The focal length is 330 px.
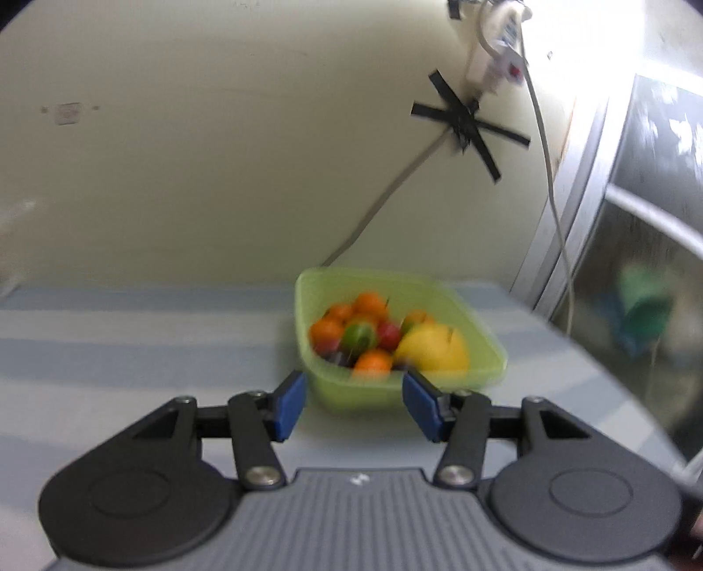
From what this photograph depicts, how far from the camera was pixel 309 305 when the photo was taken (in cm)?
33.5

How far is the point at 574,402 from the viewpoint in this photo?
0.304m

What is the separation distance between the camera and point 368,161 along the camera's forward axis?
38.2 centimetres

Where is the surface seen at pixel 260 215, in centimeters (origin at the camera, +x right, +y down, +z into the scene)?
(-11.7, -10.2, 37.1)

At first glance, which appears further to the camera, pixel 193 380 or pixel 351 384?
pixel 193 380

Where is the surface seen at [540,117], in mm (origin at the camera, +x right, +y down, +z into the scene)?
(210, -212, 292)

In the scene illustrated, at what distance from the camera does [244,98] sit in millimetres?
288

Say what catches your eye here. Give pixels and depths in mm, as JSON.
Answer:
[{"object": "striped tablecloth", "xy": [132, 352], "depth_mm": 246}, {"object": "green basket", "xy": [483, 338], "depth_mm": 290}, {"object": "big yellow fruit", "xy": [433, 349], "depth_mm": 248}]

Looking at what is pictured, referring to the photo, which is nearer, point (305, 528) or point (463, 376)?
point (305, 528)

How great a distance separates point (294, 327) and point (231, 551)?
0.306 metres

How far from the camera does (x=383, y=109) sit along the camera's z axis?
0.350m

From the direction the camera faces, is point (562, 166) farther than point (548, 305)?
No

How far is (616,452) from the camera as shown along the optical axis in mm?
53

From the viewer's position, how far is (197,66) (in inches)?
9.70

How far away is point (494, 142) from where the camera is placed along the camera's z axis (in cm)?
42.9

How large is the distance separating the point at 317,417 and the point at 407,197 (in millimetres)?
318

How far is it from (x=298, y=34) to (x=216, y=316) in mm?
327

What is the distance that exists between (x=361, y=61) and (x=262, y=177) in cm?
18.3
